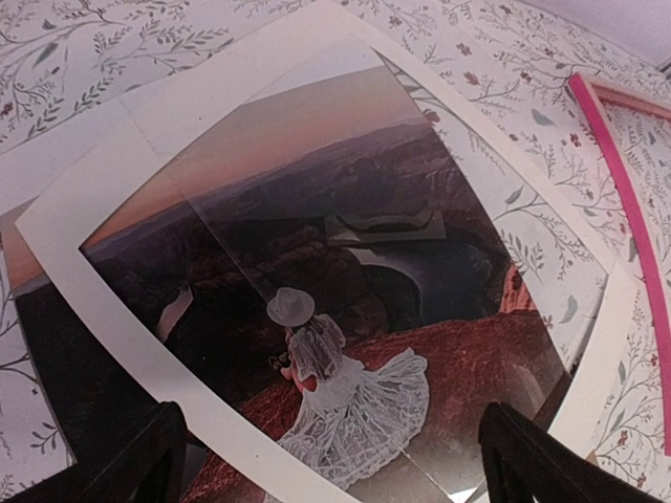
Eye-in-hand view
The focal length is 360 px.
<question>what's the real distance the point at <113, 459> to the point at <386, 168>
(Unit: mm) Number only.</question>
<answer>210</answer>
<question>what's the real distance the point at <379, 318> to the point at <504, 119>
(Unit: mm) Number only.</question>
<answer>206</answer>
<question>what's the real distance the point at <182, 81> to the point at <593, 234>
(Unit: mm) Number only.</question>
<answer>354</answer>
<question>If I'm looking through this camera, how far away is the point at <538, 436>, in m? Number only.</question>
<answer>0.069</answer>
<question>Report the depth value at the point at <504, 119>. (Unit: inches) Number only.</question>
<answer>10.6</answer>
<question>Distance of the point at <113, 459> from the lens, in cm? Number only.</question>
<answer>6.0</answer>
